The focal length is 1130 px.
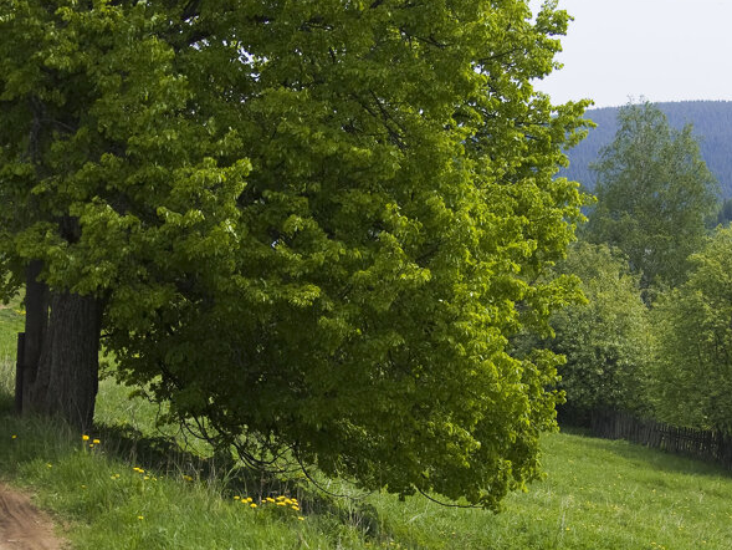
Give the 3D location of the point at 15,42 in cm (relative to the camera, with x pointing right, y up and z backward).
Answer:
(-478, 316, -1533)

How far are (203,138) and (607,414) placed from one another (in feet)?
172

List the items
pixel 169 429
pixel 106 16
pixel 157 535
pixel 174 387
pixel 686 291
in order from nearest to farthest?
pixel 157 535 → pixel 106 16 → pixel 174 387 → pixel 169 429 → pixel 686 291

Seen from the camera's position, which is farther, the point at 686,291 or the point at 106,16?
the point at 686,291

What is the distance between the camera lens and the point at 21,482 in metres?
14.7

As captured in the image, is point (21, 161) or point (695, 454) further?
point (695, 454)

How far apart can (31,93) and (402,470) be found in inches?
303

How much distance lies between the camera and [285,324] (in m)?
15.9

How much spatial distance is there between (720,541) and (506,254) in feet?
42.0

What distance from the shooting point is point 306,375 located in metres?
16.1

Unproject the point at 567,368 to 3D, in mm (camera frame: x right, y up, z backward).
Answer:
(11300, -5263, -63852)

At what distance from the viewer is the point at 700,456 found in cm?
5714

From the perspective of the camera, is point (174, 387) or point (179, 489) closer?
point (179, 489)

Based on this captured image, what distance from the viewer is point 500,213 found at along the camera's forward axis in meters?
17.7

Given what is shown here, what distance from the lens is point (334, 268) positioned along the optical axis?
1502cm

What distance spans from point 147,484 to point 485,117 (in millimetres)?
9033

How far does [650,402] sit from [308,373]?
44028 millimetres

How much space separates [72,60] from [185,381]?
214 inches

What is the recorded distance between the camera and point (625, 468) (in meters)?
45.7

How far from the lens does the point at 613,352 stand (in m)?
62.1

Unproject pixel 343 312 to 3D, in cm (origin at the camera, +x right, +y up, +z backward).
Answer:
(-30, -50, -1489)

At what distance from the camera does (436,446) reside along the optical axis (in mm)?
16190

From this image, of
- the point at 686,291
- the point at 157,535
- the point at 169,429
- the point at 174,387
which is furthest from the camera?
the point at 686,291
